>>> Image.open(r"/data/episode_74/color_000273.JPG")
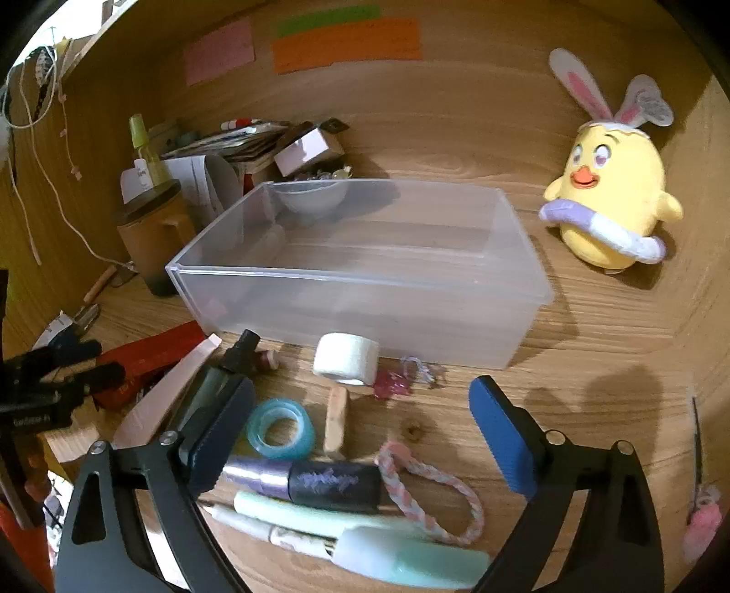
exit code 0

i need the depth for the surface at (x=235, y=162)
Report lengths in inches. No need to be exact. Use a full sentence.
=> The surface at (x=235, y=162) lies at roughly 12 in from the camera.
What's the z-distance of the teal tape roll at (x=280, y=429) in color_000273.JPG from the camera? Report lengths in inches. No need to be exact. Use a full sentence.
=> Relative to the camera, the teal tape roll at (x=280, y=429) in color_000273.JPG sits at a depth of 6 in.
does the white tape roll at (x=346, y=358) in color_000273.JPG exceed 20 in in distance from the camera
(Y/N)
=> N
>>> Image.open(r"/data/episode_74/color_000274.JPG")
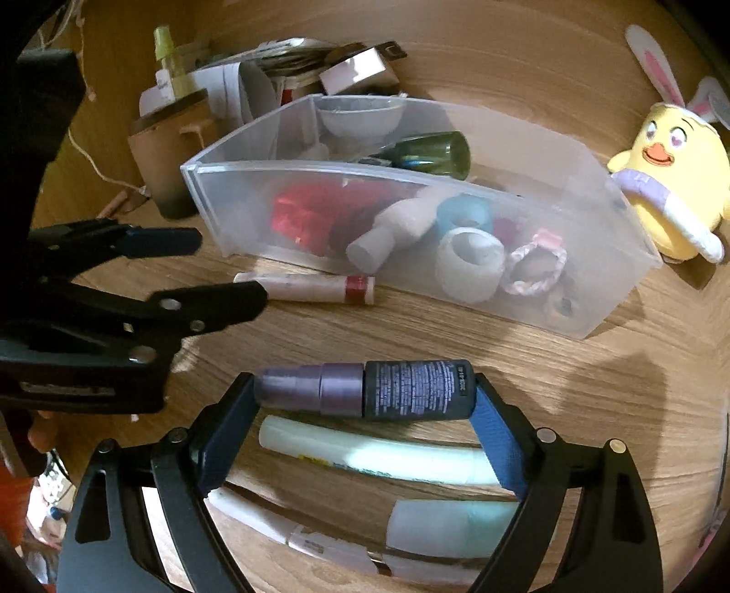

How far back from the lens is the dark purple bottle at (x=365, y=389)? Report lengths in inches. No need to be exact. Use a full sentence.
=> The dark purple bottle at (x=365, y=389) sits 4 in from the camera.
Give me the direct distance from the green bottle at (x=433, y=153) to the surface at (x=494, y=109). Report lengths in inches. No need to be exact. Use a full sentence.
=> The distance separating the green bottle at (x=433, y=153) and the surface at (x=494, y=109) is roughly 7 in.
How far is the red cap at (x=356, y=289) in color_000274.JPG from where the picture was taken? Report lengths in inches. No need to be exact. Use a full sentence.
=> The range from the camera to the red cap at (x=356, y=289) in color_000274.JPG is 6 in.
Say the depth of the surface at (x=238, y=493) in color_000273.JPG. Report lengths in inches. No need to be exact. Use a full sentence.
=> The surface at (x=238, y=493) in color_000273.JPG has a depth from the camera of 5 in.
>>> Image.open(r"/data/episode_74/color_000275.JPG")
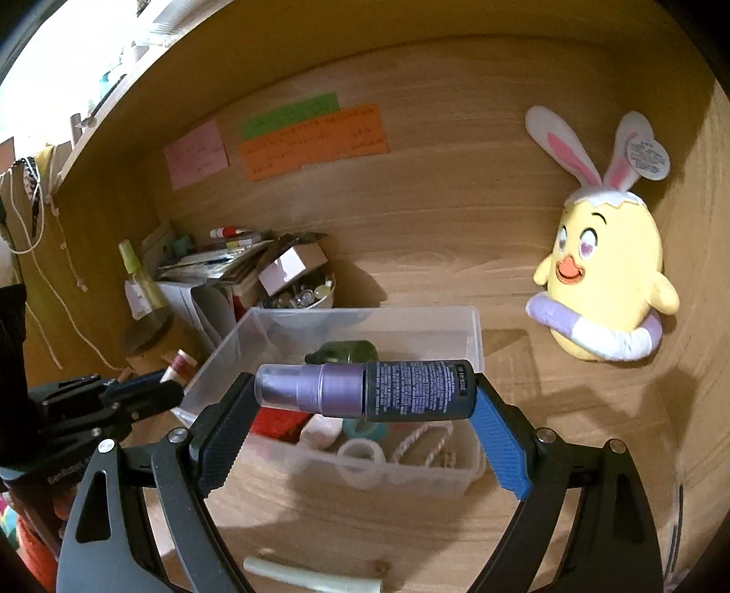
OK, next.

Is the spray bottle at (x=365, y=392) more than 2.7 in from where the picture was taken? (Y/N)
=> Y
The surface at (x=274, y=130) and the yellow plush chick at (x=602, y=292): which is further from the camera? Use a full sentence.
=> Between the surface at (x=274, y=130) and the yellow plush chick at (x=602, y=292), the more distant from the lens is the surface at (x=274, y=130).
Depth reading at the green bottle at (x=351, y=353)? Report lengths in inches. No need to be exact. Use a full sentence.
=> By my estimate, the green bottle at (x=351, y=353) is 10 in from the camera.
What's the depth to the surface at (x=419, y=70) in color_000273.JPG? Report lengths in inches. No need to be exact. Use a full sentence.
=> The camera is separated from the surface at (x=419, y=70) in color_000273.JPG by 10 in.
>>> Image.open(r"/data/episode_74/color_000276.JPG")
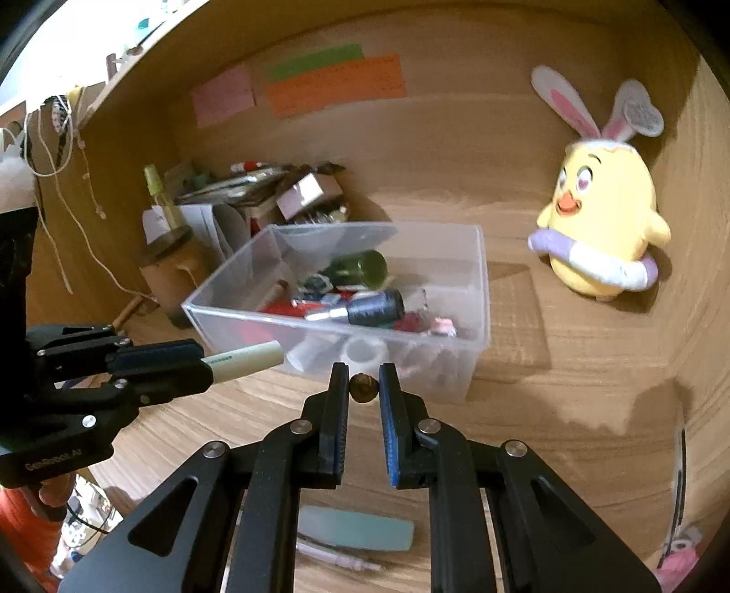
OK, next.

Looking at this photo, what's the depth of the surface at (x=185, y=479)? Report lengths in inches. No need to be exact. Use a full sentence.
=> The camera's distance to the surface at (x=185, y=479) comes out to 2 in.
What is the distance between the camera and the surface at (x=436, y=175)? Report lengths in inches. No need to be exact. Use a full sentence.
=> The camera depth at the surface at (x=436, y=175) is 14 in.
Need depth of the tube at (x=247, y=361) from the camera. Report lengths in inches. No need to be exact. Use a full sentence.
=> The tube at (x=247, y=361) appears at a camera distance of 6 in.
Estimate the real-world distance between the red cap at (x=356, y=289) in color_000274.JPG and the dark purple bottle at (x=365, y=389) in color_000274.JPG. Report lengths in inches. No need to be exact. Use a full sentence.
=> The red cap at (x=356, y=289) in color_000274.JPG and the dark purple bottle at (x=365, y=389) in color_000274.JPG are 2 in apart.
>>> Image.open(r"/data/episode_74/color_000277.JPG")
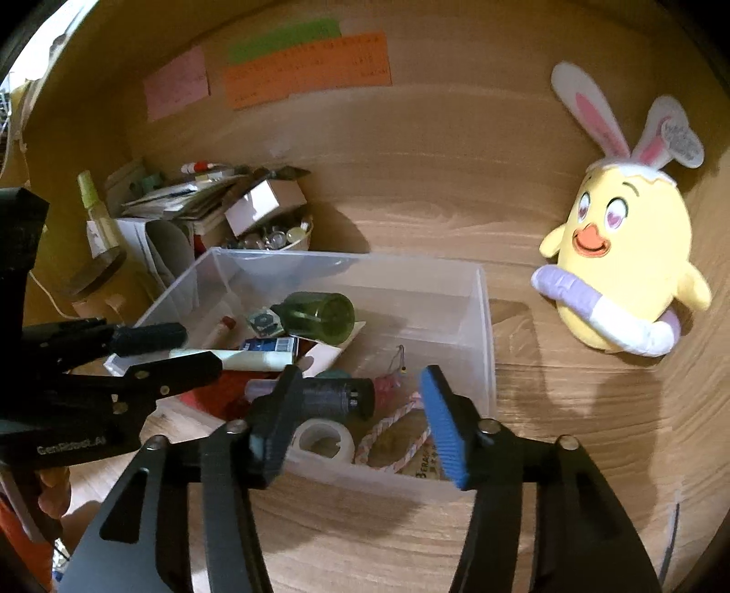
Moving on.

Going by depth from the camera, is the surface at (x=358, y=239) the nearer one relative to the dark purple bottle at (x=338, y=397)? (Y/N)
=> N
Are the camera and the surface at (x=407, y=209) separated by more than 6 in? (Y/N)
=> Y
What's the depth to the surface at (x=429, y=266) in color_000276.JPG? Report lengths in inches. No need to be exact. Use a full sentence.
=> From where the picture was taken, the surface at (x=429, y=266) in color_000276.JPG is about 12 in away.
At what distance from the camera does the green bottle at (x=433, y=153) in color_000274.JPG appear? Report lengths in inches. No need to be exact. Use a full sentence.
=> The green bottle at (x=433, y=153) in color_000274.JPG is at a depth of 7 in.
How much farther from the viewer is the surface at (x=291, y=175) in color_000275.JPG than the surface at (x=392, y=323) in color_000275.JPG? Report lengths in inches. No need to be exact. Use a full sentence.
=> The depth offset of the surface at (x=291, y=175) in color_000275.JPG relative to the surface at (x=392, y=323) in color_000275.JPG is 3 in.
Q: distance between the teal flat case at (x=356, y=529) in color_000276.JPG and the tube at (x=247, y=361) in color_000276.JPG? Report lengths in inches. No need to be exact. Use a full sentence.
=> A string stretched from the teal flat case at (x=356, y=529) in color_000276.JPG to the tube at (x=247, y=361) in color_000276.JPG would measure 5 in.
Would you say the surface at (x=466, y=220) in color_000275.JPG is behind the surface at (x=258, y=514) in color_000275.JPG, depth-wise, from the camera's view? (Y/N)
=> Y
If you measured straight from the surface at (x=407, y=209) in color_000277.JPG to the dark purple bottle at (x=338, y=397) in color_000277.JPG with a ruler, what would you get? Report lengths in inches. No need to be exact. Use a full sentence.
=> The surface at (x=407, y=209) in color_000277.JPG and the dark purple bottle at (x=338, y=397) in color_000277.JPG sit about 9 in from each other.
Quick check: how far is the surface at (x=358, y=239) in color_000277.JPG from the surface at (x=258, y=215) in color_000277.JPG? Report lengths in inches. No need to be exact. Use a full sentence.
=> The estimated distance from the surface at (x=258, y=215) in color_000277.JPG to the surface at (x=358, y=239) in color_000277.JPG is 5 in.
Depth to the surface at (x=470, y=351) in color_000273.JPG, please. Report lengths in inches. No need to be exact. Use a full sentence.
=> The surface at (x=470, y=351) in color_000273.JPG appears at a camera distance of 7 in.
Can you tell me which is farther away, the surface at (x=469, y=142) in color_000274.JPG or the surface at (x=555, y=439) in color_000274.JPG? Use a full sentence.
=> Comparing how far the surface at (x=469, y=142) in color_000274.JPG and the surface at (x=555, y=439) in color_000274.JPG are from the camera, the farther is the surface at (x=469, y=142) in color_000274.JPG.
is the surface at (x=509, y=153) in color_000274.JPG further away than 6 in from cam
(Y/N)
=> Y
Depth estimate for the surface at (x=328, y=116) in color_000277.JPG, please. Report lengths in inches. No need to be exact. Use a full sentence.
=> Along the camera's viewing axis, the surface at (x=328, y=116) in color_000277.JPG is 10 in out.
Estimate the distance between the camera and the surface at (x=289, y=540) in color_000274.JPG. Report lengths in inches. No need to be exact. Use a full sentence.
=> From the lens, the surface at (x=289, y=540) in color_000274.JPG is about 3 in away.
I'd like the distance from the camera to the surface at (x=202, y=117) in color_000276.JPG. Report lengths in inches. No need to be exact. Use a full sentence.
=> The distance from the camera to the surface at (x=202, y=117) in color_000276.JPG is 15 in.
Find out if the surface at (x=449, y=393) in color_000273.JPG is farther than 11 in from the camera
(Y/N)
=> N
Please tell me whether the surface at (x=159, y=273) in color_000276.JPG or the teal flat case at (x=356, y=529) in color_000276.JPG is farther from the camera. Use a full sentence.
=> Comparing how far the surface at (x=159, y=273) in color_000276.JPG and the teal flat case at (x=356, y=529) in color_000276.JPG are from the camera, the farther is the surface at (x=159, y=273) in color_000276.JPG.
